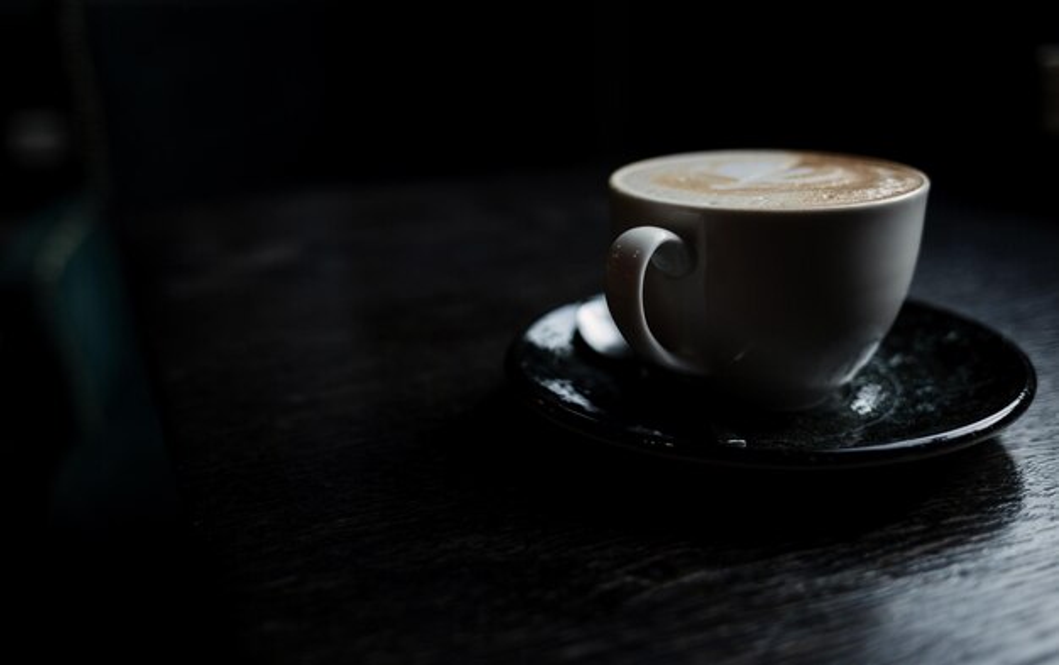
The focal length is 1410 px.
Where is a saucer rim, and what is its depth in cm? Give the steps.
Position in the image: (789, 457)
Edge pixels: (525, 401), (1012, 422)
Apparent size = √((1012 − 525)² + (422 − 401)²) = 487 px
True size ≈ 13.1 cm
Depth = focal length × true size ÷ apparent size = 1410 × 13.1 ÷ 487 = 37.9 cm
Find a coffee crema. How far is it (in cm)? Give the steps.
Position in the image: (767, 178)
Edge pixels: (611, 181), (926, 181)
Apparent size = 926 − 611 = 315 px
True size ≈ 10.0 cm
Depth = focal length × true size ÷ apparent size = 1410 × 10.0 ÷ 315 = 44.8 cm
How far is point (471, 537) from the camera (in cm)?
38.5
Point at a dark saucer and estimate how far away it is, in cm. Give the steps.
Position in the image: (848, 428)
Edge pixels: (518, 388), (1031, 398)
Apparent size = √((1031 − 518)² + (398 − 388)²) = 513 px
True size ≈ 15.8 cm
Depth = focal length × true size ÷ apparent size = 1410 × 15.8 ÷ 513 = 43.4 cm
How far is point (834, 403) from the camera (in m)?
0.441
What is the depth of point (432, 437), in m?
0.446
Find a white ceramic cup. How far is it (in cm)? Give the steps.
Position in the image: (762, 273)
Edge pixels: (606, 276), (910, 273)
Apparent size = √((910 − 606)² + (276 − 273)²) = 304 px
True size ≈ 9.0 cm
Depth = focal length × true size ÷ apparent size = 1410 × 9.0 ÷ 304 = 41.7 cm
